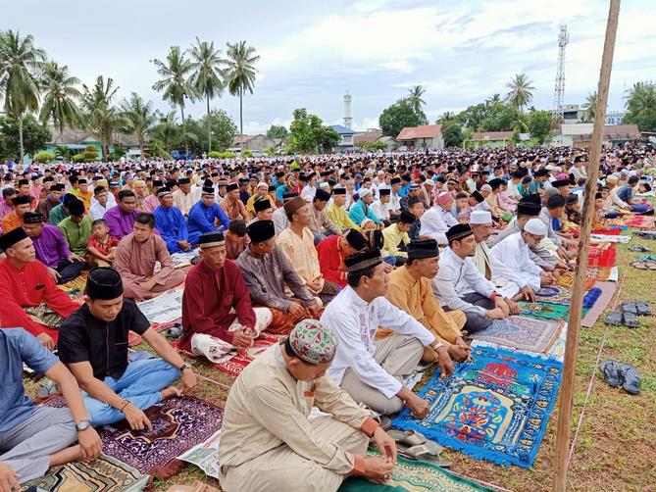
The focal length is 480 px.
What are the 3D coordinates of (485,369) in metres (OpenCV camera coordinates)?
(1.24, 0.96, 3.79)

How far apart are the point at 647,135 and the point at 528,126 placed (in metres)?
13.9

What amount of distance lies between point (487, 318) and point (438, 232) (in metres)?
3.04

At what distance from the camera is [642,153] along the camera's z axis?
2890 cm

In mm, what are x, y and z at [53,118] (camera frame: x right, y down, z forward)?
(-18635, -8686, 32833)

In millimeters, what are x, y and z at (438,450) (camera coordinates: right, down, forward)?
(645, 1190, 2814)

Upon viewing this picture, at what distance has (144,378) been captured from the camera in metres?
3.34

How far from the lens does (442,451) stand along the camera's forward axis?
2.85 metres

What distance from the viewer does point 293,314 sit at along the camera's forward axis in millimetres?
4692

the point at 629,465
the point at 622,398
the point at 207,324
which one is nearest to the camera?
the point at 629,465

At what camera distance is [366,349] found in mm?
3240

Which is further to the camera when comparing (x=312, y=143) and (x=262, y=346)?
(x=312, y=143)

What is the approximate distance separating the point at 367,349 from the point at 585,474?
57.2 inches

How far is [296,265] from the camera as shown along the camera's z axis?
5457mm

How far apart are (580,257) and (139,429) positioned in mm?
2666

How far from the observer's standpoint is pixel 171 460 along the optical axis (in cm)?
278

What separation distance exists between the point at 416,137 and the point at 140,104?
3076 centimetres

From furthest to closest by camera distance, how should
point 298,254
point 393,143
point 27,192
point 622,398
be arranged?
1. point 393,143
2. point 27,192
3. point 298,254
4. point 622,398

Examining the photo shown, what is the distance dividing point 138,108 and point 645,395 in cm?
4060

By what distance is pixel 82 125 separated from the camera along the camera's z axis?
34050mm

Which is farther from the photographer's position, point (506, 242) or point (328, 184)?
point (328, 184)

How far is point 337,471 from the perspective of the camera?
88.7 inches

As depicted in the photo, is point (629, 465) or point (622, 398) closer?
point (629, 465)
